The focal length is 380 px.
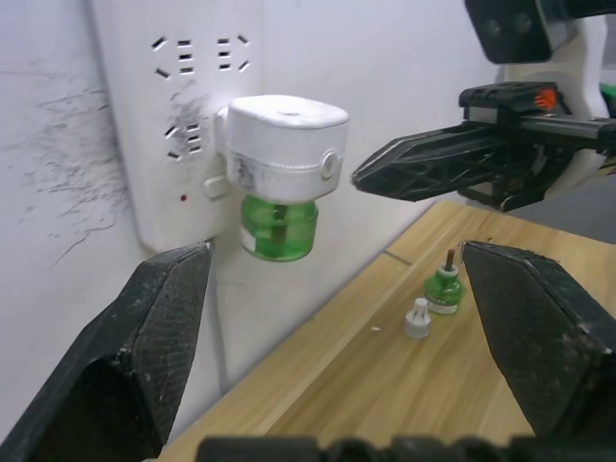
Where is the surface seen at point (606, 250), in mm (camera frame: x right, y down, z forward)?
(407, 27, 499)

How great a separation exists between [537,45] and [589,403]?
153 millimetres

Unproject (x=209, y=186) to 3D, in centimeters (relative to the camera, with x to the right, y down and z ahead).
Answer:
(-5.3, -2.4, 21.0)

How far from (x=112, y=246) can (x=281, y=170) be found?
112 millimetres

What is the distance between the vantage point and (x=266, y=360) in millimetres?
363

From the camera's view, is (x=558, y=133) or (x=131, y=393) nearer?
(x=131, y=393)

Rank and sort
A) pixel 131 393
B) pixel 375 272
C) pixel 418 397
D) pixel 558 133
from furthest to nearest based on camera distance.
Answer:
pixel 375 272
pixel 418 397
pixel 558 133
pixel 131 393

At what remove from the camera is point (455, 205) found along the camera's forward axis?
63.1 cm

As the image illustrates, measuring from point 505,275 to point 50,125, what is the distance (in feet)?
0.615

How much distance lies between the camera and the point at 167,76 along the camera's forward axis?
170 mm

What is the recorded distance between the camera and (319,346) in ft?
1.230

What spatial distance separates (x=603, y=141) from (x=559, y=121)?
0.060 feet

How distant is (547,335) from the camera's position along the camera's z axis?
2.71 inches

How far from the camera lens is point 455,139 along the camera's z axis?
0.165 meters

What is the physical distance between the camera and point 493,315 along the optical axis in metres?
0.088

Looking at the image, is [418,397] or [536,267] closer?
[536,267]

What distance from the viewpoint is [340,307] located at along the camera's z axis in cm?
42.5

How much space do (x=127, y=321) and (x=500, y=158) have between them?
168 millimetres

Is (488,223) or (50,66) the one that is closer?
(50,66)

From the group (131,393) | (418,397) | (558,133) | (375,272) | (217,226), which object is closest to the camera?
(131,393)

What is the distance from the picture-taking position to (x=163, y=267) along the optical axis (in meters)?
0.078

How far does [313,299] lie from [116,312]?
36.9cm

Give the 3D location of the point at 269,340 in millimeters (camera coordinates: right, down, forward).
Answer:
(-35, 111, 384)
